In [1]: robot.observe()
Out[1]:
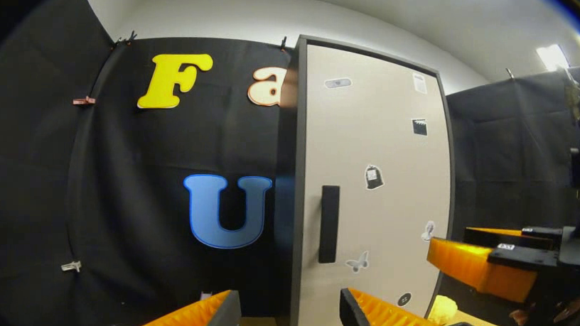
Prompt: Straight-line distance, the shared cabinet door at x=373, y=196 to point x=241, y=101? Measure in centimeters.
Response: 69.8 centimeters

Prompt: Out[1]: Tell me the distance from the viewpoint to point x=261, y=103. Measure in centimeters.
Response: 91.1 centimeters

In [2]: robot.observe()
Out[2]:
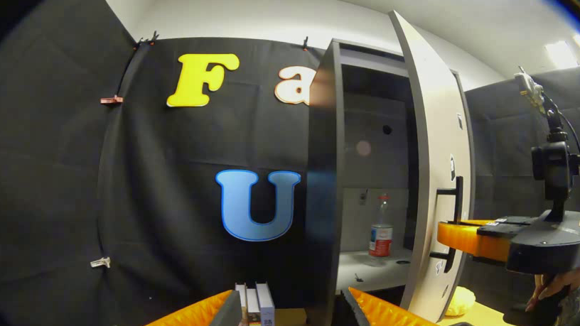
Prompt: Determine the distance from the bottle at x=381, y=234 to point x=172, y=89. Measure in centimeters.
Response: 99.3 centimeters

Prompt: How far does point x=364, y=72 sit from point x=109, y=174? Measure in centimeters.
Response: 96.6 centimeters

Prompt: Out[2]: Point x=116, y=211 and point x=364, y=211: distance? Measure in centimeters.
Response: 93.6 centimeters

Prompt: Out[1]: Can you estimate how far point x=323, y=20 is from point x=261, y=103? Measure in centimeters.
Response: 95.1 centimeters

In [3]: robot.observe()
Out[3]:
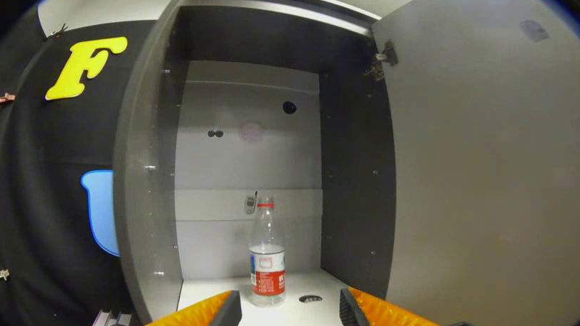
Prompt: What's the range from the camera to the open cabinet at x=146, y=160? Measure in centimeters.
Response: 24.6 centimeters

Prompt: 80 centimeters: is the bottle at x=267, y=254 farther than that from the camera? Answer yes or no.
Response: No

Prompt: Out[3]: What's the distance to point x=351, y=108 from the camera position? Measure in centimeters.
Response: 45.0 centimeters

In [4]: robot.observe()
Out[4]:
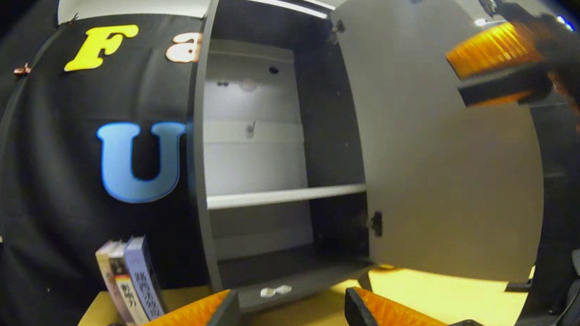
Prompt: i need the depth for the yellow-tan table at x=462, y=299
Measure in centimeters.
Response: 34.4 centimeters

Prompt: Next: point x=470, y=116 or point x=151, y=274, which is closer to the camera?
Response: Point x=470, y=116

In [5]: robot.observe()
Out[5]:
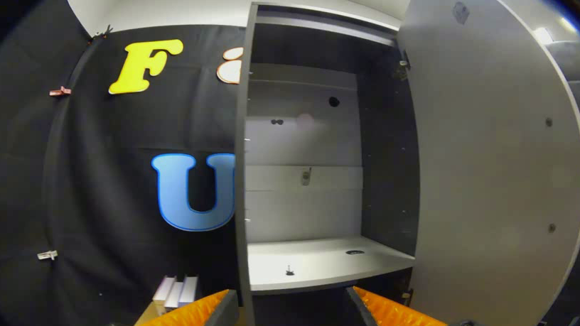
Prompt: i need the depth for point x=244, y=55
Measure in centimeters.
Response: 35.8 centimeters

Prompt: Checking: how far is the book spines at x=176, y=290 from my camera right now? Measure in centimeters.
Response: 39.8 centimeters

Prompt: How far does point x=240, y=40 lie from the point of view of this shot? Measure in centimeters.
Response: 91.9 centimeters

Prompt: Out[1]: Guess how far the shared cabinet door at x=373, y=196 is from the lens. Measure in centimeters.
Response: 40.1 centimeters

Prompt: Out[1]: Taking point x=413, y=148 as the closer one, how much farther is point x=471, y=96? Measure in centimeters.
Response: 65.5 centimeters

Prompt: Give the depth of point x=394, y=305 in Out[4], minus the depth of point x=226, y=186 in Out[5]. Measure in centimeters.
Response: -65.4 centimeters

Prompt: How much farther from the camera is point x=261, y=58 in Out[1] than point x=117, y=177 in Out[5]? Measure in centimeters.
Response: 33.4 centimeters

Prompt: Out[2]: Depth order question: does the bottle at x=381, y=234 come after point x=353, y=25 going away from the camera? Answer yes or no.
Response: No

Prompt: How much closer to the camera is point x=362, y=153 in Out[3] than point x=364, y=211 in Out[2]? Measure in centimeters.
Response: 30.6 centimeters

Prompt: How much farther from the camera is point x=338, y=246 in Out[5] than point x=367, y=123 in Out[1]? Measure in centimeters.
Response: 12.7 centimeters

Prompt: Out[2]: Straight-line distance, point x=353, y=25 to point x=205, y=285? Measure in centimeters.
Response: 187.8 centimeters

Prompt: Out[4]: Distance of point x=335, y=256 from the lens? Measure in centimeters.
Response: 54.2 centimeters

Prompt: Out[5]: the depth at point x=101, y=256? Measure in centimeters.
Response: 56.3 centimeters

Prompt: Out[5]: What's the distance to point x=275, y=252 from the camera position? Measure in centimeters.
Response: 50.7 centimeters

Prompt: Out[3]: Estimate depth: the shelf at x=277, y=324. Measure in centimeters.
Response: 28.1 centimeters

